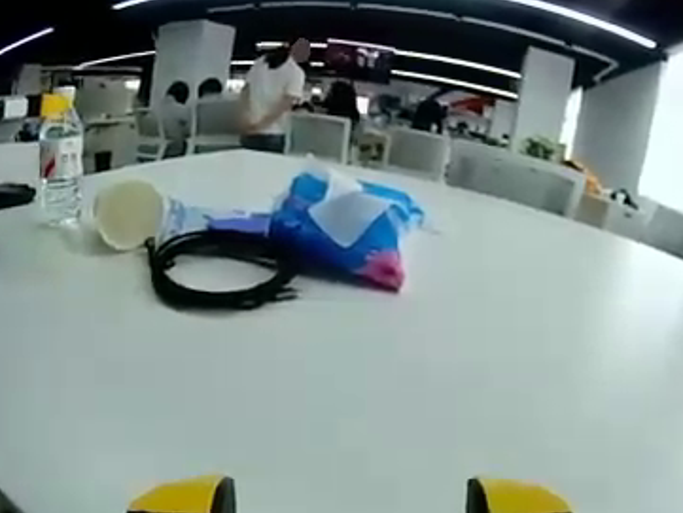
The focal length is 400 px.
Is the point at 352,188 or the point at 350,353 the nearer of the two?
the point at 350,353

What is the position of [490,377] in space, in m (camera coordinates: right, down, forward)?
(0.109, 0.086, 0.267)

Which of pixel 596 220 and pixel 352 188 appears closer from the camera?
pixel 352 188

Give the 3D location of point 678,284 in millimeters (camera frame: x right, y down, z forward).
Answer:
(750, 35, 656)

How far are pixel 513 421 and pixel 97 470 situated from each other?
0.242m

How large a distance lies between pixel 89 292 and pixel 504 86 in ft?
17.751

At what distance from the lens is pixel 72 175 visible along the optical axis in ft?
1.305

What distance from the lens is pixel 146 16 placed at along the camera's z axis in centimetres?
400.0

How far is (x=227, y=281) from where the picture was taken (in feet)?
1.155

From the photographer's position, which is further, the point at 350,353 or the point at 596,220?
the point at 596,220

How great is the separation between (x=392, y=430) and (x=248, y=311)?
154 millimetres

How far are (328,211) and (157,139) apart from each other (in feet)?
8.772

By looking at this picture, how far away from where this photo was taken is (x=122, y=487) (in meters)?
0.139

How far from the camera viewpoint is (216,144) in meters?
2.457

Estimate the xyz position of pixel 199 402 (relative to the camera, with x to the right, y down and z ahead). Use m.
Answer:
(-0.080, 0.081, 0.204)

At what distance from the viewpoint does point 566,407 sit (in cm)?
24.0

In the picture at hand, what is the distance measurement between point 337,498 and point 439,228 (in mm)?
545

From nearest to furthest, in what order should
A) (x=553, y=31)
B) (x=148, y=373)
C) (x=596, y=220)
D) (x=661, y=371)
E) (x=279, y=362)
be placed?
(x=148, y=373)
(x=279, y=362)
(x=661, y=371)
(x=596, y=220)
(x=553, y=31)

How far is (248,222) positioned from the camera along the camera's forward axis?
463 mm

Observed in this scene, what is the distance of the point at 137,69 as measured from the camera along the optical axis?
4.384 metres

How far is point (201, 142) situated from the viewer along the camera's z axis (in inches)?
96.76

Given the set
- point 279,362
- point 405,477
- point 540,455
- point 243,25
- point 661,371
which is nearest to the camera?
point 405,477

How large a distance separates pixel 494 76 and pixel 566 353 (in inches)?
205.90
